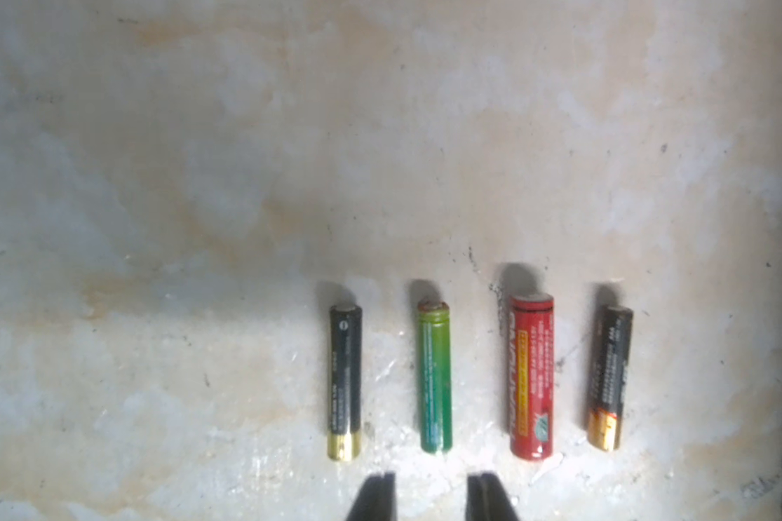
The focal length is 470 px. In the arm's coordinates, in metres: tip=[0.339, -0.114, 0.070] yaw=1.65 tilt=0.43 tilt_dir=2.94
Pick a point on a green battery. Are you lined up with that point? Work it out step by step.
Green battery: pixel (434, 314)
Going straight down, the gripper lands at: (424, 399)
Offset right in the picture ≈ 0.003 m
Offset up in the picture ≈ 0.024 m
Picture right, in the arm's axes = (cos(yaw), sin(yaw)) = (cos(1.65), sin(1.65)) = (-0.079, 0.997)
Picture up, in the arm's axes = (-sin(yaw), cos(yaw)) = (-0.997, -0.079)
Move = offset right × picture right + offset up × picture up = 0.003 × (-0.079, 0.997) + 0.024 × (-0.997, -0.079) = (-0.024, 0.001) m
Goal = tip + move = (0.339, -0.114) + (-0.024, 0.001) = (0.315, -0.113) m
Distance to move = √((-0.024)² + 0.001²) = 0.024 m
Lined up (within 0.02 m)? 0.024 ≥ 0.02, so no
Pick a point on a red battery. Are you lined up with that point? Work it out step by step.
Red battery: pixel (532, 308)
Going straight down, the gripper lands at: (424, 399)
Offset right in the picture ≈ 0.032 m
Offset up in the picture ≈ 0.026 m
Picture right, in the arm's axes = (cos(yaw), sin(yaw)) = (cos(1.65), sin(1.65)) = (-0.079, 0.997)
Picture up, in the arm's axes = (-sin(yaw), cos(yaw)) = (-0.997, -0.079)
Move = offset right × picture right + offset up × picture up = 0.032 × (-0.079, 0.997) + 0.026 × (-0.997, -0.079) = (-0.028, 0.030) m
Goal = tip + move = (0.339, -0.114) + (-0.028, 0.030) = (0.311, -0.084) m
Distance to move = √((-0.028)² + 0.030²) = 0.041 m
Lined up (within 0.02 m)? 0.041 ≥ 0.02, so no
